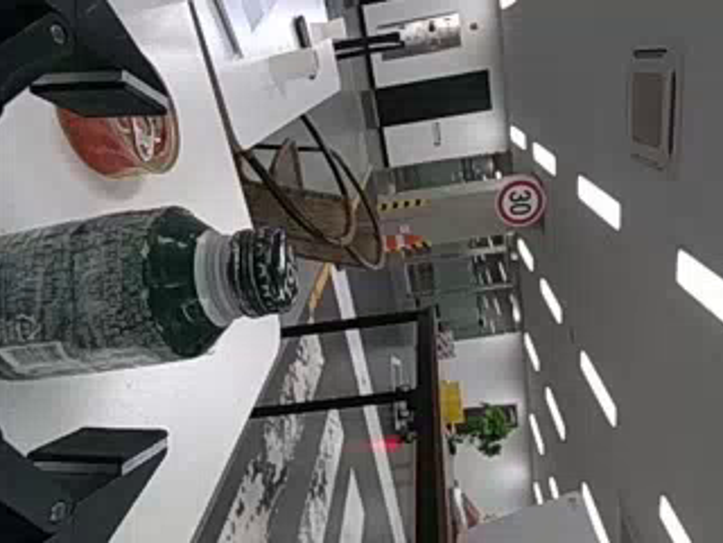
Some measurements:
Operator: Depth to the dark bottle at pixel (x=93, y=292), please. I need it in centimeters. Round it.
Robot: 19 centimeters
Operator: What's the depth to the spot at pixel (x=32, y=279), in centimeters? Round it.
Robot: 20 centimeters
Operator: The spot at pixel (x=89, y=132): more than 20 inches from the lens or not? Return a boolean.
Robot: False
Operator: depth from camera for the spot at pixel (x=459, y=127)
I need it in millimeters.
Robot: 8218 millimeters
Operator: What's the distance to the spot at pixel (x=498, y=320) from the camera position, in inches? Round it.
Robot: 358 inches
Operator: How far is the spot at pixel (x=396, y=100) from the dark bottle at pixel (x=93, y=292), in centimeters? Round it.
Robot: 805 centimeters
